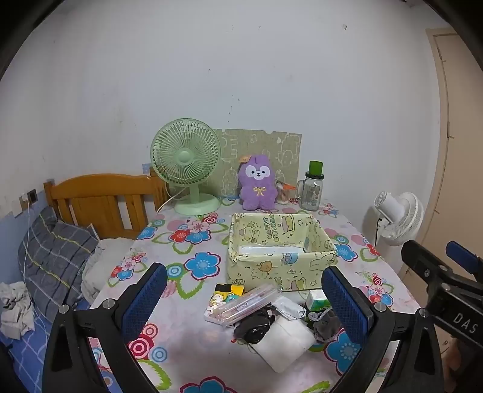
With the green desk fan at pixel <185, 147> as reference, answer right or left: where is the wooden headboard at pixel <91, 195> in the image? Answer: Left.
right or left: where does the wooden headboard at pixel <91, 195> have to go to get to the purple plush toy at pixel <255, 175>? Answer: Right.
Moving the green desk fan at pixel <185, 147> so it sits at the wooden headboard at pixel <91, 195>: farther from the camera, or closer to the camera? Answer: Farther.
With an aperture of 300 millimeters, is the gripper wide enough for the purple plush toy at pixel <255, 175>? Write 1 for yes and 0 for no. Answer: 1
